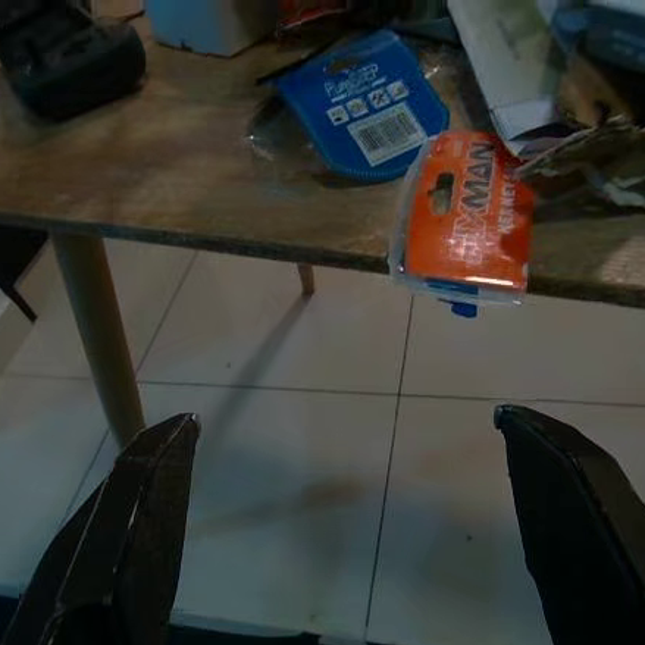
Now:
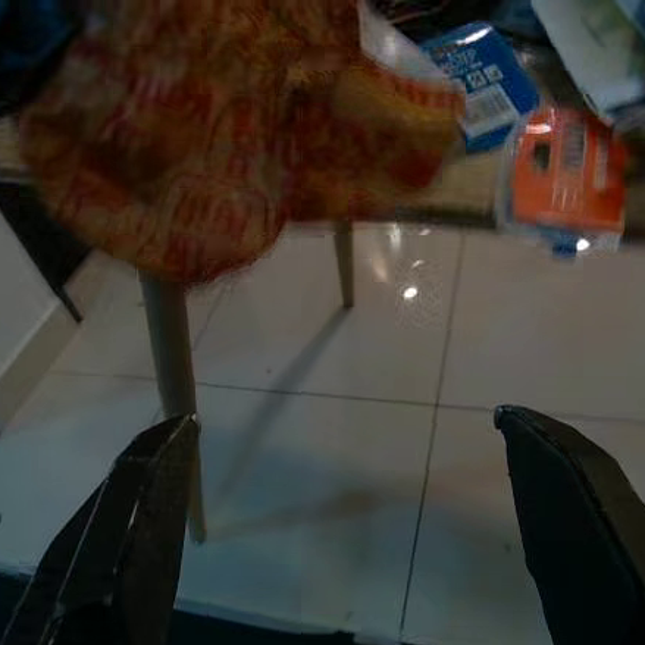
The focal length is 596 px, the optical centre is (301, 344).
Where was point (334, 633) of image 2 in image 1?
[299, 636]
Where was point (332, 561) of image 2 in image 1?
[297, 561]
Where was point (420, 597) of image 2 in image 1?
[385, 593]
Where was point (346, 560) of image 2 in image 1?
[310, 559]
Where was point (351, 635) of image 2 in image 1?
[316, 636]
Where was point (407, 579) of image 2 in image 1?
[372, 576]
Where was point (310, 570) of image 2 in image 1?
[275, 571]
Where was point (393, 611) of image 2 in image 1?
[358, 610]
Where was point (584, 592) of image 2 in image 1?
on the gripper
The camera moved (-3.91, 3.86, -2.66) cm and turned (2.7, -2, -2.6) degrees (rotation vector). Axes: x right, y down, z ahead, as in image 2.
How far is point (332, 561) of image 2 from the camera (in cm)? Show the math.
Same point in image 1: (297, 561)
Lens distortion: small
With the camera's turn undone = (297, 561) rotated by (-2.7, 2, 2.6) degrees = (307, 593)
Parallax in y = 593 − 561 = 32 px
Pixels from centre = 593 − 344 = 249 px
Depth = (focal length × move down − pixels from centre × move ahead) / parallax = (596 × 3.86 − 249 × (-2.66)) / 32 = (2300.56 − (-662.34)) / 32 = 2962.9 / 32 = 92.6 cm
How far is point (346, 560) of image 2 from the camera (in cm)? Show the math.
Same point in image 1: (310, 559)
Lens distortion: small
With the camera's turn undone = (310, 559) rotated by (-2.7, 2, 2.6) degrees = (321, 592)
Parallax in y = 592 − 560 = 32 px
Pixels from centre = 592 − 344 = 248 px
Depth = (focal length × move down − pixels from centre × move ahead) / parallax = (596 × 3.86 − 248 × (-2.66)) / 32 = (2300.56 − (-659.68)) / 32 = 2960.24 / 32 = 92.5 cm
